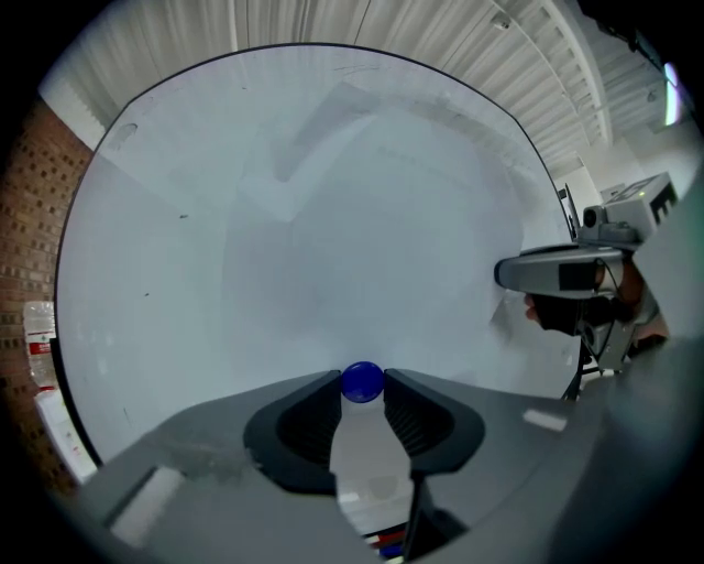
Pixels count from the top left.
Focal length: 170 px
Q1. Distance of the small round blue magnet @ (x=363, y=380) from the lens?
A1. 0.093 meters

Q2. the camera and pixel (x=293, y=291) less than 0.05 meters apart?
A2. no

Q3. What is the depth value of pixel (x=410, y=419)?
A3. 0.065 meters

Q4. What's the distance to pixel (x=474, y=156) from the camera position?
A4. 0.168 meters

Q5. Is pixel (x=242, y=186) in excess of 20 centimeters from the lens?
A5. no

